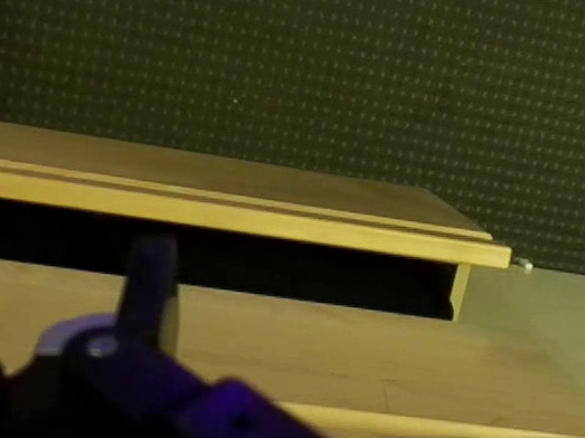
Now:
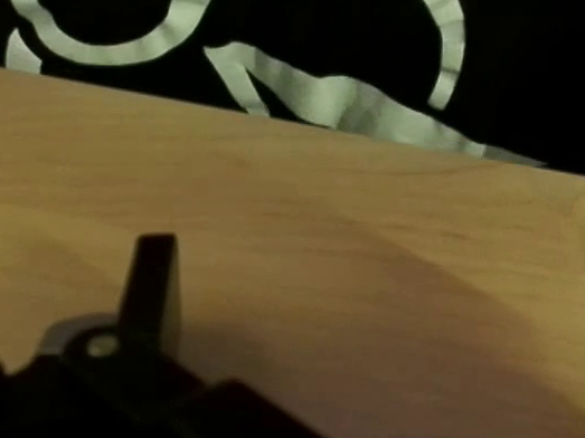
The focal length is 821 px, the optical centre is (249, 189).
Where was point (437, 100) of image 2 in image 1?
out of view
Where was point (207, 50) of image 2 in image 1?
out of view
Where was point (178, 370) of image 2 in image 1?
on the gripper
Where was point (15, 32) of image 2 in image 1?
out of view
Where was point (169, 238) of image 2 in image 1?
moved
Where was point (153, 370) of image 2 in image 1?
on the gripper
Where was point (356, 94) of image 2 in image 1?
out of view
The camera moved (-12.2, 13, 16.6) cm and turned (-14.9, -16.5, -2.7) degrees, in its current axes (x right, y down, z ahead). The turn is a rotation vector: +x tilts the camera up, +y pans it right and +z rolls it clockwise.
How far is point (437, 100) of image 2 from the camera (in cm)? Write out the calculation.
Match in image 1: out of view, so can't triangulate
Depth by eye ≈ 32.9 cm
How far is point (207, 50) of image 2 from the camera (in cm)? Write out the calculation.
Match in image 1: out of view, so can't triangulate
Depth by eye ≈ 33.2 cm
